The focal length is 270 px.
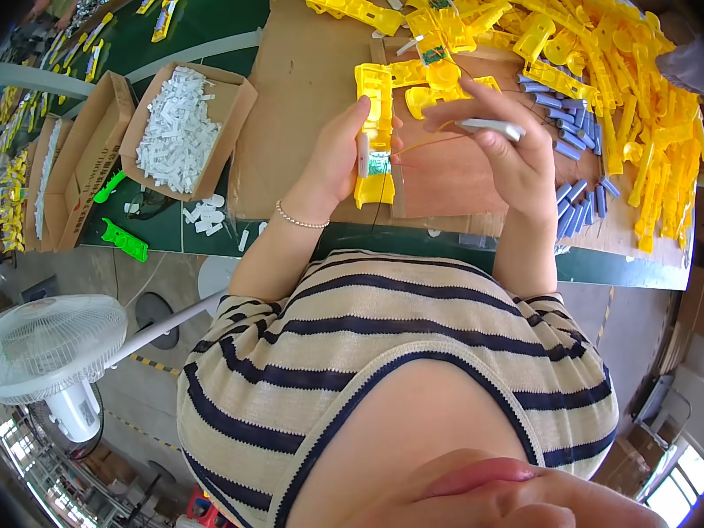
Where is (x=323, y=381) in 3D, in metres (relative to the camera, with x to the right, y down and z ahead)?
(-0.021, 0.085, 0.183)

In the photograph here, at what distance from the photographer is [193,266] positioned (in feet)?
3.886

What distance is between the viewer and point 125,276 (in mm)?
1104

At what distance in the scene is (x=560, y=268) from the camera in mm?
407

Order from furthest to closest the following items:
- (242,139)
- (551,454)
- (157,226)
(157,226)
(242,139)
(551,454)

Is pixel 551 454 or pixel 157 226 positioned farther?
pixel 157 226

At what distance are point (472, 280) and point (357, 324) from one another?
128 mm

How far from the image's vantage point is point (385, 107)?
27.2 cm

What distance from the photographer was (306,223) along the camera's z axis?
0.292m

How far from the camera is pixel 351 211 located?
414 mm

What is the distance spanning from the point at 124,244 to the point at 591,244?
0.989 m

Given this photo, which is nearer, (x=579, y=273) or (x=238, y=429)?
(x=238, y=429)

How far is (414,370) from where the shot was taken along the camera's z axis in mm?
186

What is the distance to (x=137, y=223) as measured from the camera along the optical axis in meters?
0.434

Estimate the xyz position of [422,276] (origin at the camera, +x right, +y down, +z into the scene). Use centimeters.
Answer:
(7.0, 1.3, 26.3)

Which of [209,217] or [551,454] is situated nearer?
[551,454]

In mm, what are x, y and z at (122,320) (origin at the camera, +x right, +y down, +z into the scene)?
(-379, 92, 318)

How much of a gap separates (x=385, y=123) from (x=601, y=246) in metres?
0.522

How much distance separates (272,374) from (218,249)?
327 mm

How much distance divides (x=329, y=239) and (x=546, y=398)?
36.4 centimetres

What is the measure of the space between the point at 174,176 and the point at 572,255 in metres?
0.748

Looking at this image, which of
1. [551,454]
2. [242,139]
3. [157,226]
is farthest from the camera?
[157,226]

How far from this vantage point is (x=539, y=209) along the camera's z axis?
0.619 ft
